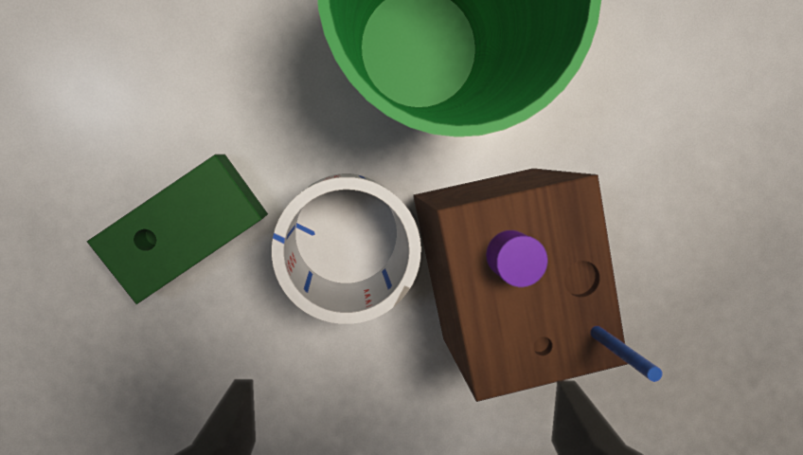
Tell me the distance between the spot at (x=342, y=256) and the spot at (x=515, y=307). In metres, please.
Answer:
0.085 metres.
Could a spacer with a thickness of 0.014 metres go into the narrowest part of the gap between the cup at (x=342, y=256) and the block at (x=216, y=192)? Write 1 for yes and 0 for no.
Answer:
0
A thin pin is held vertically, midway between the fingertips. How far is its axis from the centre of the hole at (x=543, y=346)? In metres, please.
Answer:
0.055 metres.
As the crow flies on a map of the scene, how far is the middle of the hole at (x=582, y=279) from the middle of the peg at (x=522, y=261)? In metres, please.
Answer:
0.027 metres.
